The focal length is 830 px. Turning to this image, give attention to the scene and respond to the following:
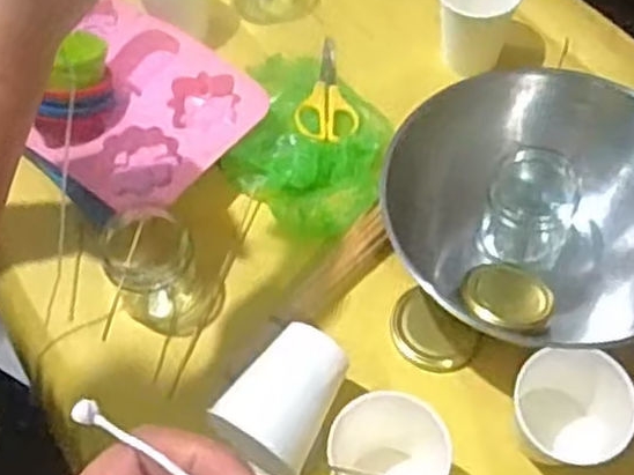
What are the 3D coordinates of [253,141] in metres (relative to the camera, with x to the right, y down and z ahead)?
(-0.053, -0.081, 0.696)

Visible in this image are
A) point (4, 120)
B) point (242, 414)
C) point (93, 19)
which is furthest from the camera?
point (93, 19)

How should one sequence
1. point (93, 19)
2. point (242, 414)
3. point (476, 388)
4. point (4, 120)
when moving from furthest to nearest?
1. point (93, 19)
2. point (476, 388)
3. point (242, 414)
4. point (4, 120)

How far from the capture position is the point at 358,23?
0.808 m

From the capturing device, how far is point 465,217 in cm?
65.2

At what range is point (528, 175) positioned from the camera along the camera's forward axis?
642 mm

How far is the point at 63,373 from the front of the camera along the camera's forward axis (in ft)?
2.127

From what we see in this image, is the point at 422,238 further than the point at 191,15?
No

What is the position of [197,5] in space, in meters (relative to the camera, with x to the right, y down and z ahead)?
(-0.117, -0.227, 0.796)

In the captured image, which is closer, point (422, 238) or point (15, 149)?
point (15, 149)

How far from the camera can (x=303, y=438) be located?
1.858ft

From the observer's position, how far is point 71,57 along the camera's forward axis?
0.645m

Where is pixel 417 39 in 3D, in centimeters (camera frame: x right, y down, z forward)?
(9.6, -19.0, 79.0)

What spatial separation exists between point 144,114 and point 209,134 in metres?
0.057

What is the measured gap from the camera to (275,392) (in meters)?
0.565

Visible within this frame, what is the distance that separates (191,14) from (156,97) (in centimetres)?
14.4

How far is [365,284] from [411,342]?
0.186 feet

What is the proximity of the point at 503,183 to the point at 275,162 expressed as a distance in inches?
7.35

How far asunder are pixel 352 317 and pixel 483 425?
0.125 meters

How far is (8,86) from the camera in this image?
1.298ft

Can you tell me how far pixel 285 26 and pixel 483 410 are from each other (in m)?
0.415

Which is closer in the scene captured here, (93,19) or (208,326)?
(208,326)

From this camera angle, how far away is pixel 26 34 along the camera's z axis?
0.396 m
